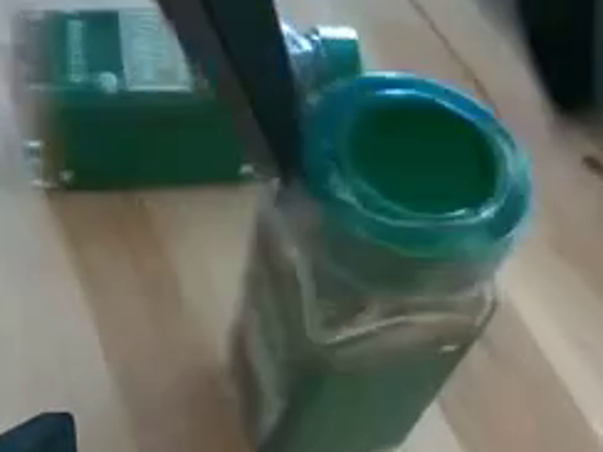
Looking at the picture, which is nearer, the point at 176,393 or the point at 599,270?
the point at 176,393

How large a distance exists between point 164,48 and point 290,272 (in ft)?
0.395

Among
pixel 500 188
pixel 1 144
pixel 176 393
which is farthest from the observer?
pixel 1 144

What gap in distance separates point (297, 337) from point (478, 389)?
0.350 feet

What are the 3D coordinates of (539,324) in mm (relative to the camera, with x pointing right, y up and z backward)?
(78, -33, -265)

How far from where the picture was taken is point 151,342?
0.234 metres

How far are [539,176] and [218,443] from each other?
6.46 inches

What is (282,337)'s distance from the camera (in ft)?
0.545

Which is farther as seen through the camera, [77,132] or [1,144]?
[1,144]

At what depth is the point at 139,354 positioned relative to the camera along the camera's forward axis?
23.1 centimetres

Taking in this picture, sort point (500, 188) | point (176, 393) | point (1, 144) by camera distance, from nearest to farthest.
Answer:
point (500, 188) → point (176, 393) → point (1, 144)

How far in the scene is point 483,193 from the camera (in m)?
0.148

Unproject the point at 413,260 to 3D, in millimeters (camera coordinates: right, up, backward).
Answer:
(19, -6, -137)

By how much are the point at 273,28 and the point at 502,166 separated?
0.180ft

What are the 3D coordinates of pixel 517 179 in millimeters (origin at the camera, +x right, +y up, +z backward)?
(39, 8, -149)

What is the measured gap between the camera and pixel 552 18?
5.57 inches

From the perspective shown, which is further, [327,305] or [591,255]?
[591,255]

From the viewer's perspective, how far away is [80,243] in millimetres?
252

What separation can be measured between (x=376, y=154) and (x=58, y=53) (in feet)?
0.430

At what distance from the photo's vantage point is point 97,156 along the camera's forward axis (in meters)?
0.251

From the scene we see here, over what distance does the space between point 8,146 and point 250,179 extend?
0.082 metres

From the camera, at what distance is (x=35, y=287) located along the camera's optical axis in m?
0.238

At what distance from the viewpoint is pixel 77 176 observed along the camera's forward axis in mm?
256
